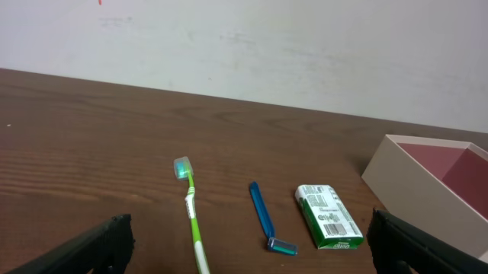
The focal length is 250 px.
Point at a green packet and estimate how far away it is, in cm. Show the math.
Location: (334, 229)
Edge pixels: (311, 185), (343, 248)
Apparent size = √((343 - 311)² + (248 - 185)²) = 71 px
Actual size ≈ 8.7 cm
Depth = focal length × actual size / apparent size = 250 × 8.7 / 71 = 30.6 cm
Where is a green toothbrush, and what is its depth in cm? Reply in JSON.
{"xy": [184, 170], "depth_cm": 34.5}
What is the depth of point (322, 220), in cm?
29.8
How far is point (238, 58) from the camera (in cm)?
56.3
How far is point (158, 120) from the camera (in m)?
0.465
